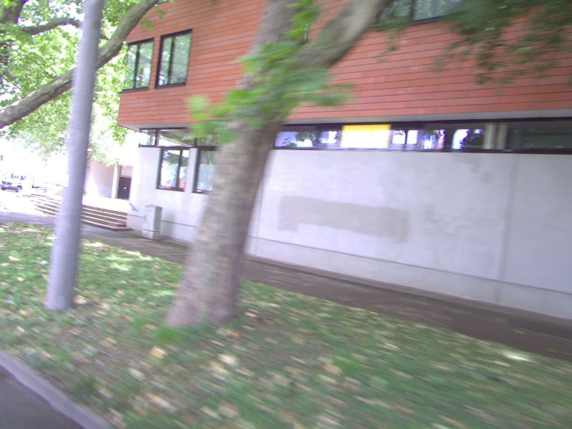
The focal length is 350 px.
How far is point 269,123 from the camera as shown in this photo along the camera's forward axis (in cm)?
333

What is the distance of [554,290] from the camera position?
23.0 feet

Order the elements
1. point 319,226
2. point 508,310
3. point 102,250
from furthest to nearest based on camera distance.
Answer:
point 319,226 → point 102,250 → point 508,310

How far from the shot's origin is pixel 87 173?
3884 mm

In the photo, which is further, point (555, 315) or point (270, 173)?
point (555, 315)

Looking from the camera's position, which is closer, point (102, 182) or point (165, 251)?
point (165, 251)

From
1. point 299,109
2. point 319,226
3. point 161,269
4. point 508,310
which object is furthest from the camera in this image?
point 319,226

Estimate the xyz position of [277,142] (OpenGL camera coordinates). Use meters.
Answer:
(-0.08, 0.68, -3.45)

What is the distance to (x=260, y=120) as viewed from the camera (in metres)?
3.25

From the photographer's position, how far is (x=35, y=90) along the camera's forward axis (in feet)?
32.9

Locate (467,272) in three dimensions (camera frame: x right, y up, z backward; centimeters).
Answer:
(406, -125, -785)

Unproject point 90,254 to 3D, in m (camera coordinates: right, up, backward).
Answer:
(-4.10, -0.81, -7.42)

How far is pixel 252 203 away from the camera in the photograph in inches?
132

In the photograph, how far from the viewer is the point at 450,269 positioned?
26.3ft

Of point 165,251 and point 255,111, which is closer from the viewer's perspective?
point 255,111

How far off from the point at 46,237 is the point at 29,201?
1587 cm

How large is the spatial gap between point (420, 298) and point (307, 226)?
11.9 feet

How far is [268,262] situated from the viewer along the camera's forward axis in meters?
10.2

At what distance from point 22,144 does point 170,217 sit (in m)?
17.8

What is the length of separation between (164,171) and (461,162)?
10235 mm

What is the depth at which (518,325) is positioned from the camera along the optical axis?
617cm

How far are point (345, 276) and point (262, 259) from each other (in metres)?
2.65

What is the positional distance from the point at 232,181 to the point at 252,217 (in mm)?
380
